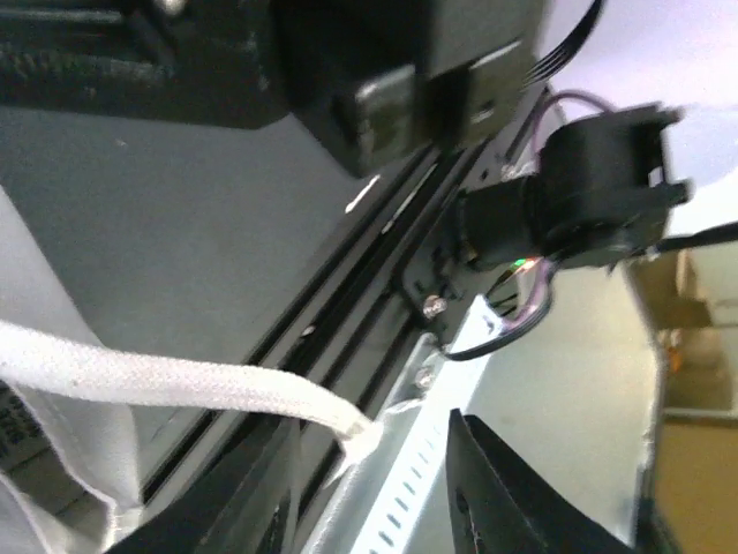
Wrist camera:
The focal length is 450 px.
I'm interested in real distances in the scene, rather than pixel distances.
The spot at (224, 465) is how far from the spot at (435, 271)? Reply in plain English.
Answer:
The distance is about 26.5 centimetres.
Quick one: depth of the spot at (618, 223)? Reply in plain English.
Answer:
The camera is 25.5 centimetres from the spot at (618, 223).
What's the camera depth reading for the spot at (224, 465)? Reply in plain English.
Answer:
Roughly 6.9 centimetres.
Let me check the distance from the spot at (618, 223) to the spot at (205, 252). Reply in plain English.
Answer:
Close to 22.5 centimetres.
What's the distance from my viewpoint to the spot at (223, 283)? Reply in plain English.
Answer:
22.2 centimetres.
